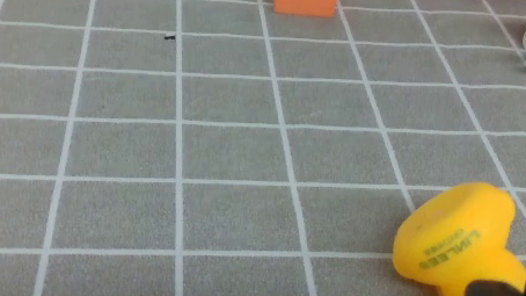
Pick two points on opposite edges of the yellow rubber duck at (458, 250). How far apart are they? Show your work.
Real span ≈ 3.9 cm
Endpoints: (401, 275), (508, 230)
Span in the image = √((508 - 401)² + (275 - 230)²) = 116 px
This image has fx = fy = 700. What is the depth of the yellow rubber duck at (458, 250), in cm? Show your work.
Depth = focal length · real span / span in the image = 700 · 3.9 / 116 = 23.5 cm
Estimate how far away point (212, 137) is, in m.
0.320
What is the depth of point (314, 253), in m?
0.271
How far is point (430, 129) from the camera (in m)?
0.343
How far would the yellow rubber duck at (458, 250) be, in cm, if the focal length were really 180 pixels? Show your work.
Depth = focal length · real span / span in the image = 180 · 3.9 / 116 = 6.1 cm
